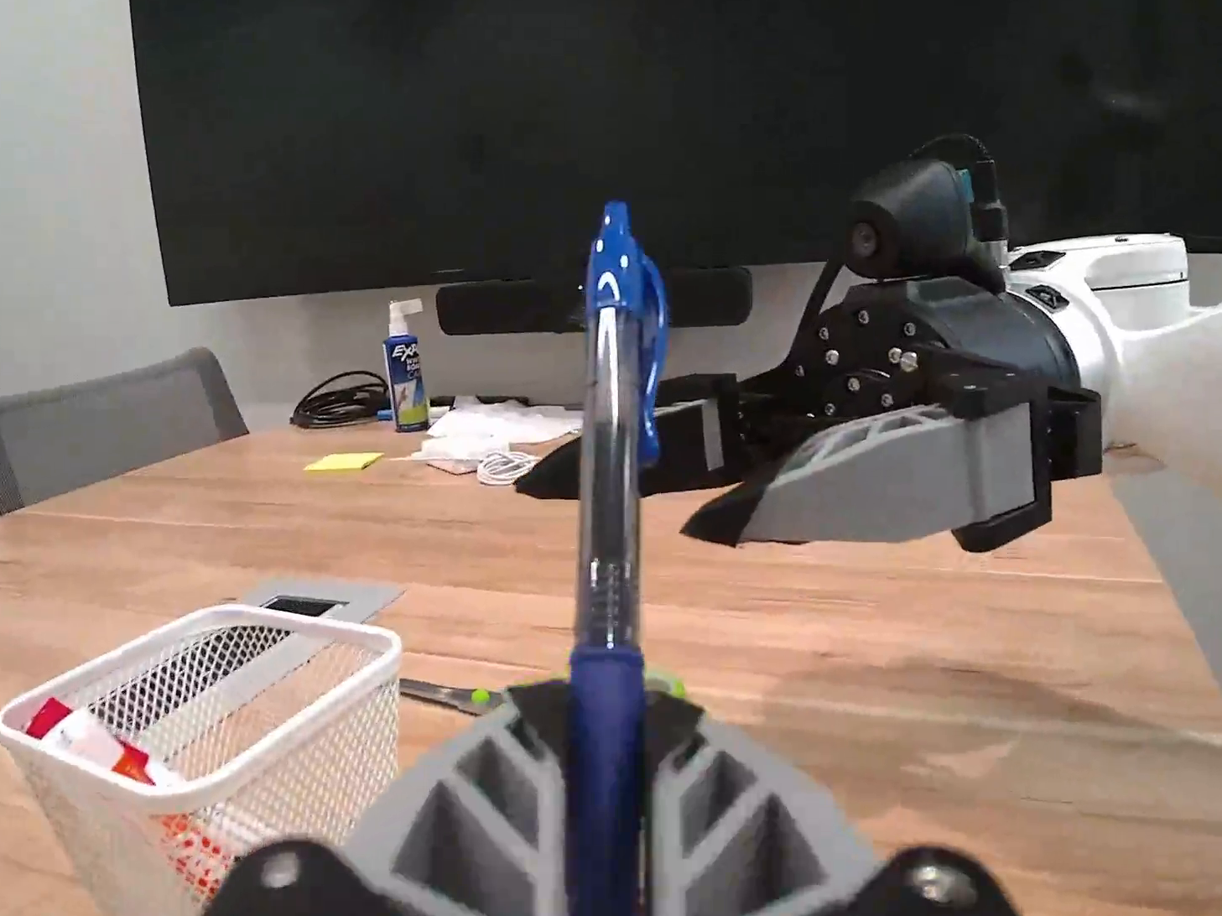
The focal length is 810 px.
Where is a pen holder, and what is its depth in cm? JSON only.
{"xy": [290, 636], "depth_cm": 28.4}
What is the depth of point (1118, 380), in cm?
28.5
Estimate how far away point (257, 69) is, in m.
1.205
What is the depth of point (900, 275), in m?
0.252
